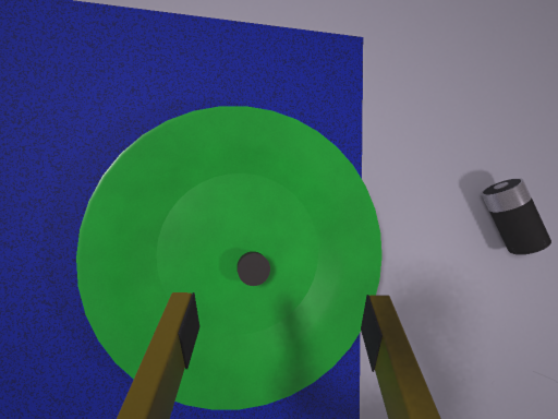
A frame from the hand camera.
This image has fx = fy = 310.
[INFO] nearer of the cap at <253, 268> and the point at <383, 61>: cap at <253, 268>
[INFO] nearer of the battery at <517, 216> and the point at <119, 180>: point at <119, 180>
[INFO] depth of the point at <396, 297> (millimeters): 279
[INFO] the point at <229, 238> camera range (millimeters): 248
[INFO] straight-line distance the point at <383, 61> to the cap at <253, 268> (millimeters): 213
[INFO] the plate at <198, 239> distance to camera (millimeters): 243
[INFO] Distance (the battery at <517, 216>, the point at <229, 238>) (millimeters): 245
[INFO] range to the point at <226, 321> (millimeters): 247
